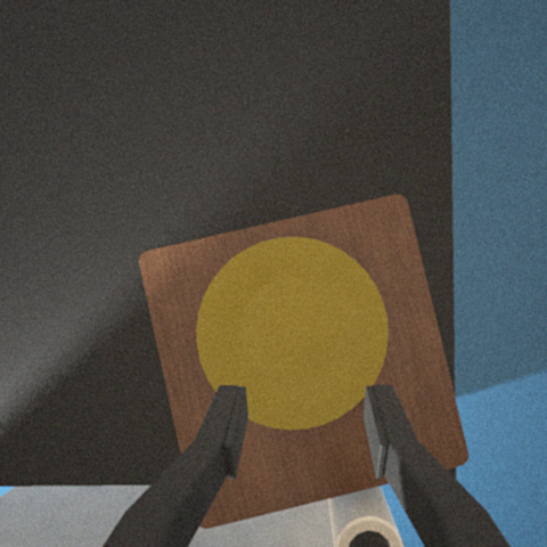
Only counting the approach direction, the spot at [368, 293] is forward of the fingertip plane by 29 centimeters.
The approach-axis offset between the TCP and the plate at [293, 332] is 27 centimeters.
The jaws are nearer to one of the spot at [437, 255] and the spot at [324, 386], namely the spot at [324, 386].
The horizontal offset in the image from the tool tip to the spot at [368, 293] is 8 centimeters to the right.
